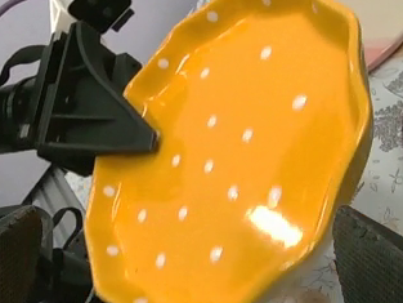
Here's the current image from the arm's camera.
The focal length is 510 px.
Between pixel [397, 221] and the orange plate at [235, 160], how far is it?
7 inches

What is the depth value of the orange plate at [235, 160]?
10 inches

Pixel [299, 111] vs pixel [397, 221], which is nearer the lens?
pixel [299, 111]

Is pixel [93, 222] less than 5 inches away from where the picture was taken? Yes or no?
no

Pixel [174, 213] or pixel [326, 70]: which one is nearer the camera?
pixel [326, 70]

From this vantage point, how far off is pixel [392, 187]?
16 inches

Camera-to-pixel [188, 197] range?
11 inches

